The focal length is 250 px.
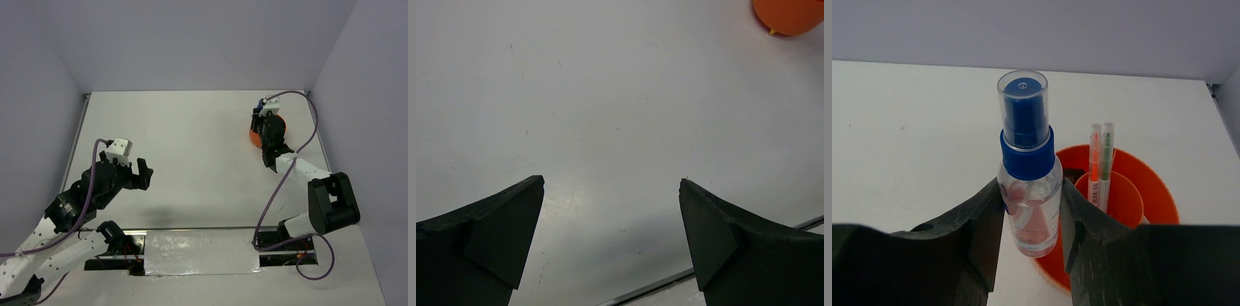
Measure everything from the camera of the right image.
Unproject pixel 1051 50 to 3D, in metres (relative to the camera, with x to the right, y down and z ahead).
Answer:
(0.017, -0.173, 0.426)

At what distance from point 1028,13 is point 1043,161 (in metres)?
0.341

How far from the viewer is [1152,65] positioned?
17.64 inches

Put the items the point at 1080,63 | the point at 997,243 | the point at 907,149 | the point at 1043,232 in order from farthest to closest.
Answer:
the point at 1080,63 > the point at 907,149 > the point at 1043,232 > the point at 997,243

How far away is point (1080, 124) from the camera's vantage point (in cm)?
40.4

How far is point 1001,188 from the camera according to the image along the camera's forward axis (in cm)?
12.4

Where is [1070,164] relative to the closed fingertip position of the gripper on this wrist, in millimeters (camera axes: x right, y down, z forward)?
(38, -4, 128)

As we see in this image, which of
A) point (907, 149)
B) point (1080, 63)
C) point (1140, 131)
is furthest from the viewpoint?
point (1080, 63)

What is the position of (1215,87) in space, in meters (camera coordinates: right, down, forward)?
(0.347, -0.128, 0.494)

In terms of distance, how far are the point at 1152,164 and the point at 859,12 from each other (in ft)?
1.640

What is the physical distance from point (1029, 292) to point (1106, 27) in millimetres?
386

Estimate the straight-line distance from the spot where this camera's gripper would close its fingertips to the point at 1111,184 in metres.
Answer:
0.111

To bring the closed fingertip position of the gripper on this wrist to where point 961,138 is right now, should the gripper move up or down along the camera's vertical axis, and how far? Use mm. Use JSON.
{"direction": "up", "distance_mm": 38}

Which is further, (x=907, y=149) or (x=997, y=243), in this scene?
(x=907, y=149)

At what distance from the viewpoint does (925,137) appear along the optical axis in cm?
37.8

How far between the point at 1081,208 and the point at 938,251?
2.16 inches

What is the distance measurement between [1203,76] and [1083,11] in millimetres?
270

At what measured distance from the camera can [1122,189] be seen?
0.229 metres

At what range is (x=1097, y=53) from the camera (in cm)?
43.1

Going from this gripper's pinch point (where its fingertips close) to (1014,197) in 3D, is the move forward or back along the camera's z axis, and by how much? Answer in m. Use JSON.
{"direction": "back", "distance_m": 0.029}

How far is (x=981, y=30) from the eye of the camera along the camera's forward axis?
39.9cm

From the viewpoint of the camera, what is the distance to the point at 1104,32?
0.396 meters

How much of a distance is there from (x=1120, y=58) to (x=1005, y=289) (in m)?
0.398

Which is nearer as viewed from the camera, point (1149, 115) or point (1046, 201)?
point (1046, 201)

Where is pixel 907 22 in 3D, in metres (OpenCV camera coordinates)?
(-0.212, -0.203, 0.389)

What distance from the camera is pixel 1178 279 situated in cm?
3.0

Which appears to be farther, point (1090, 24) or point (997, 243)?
point (1090, 24)
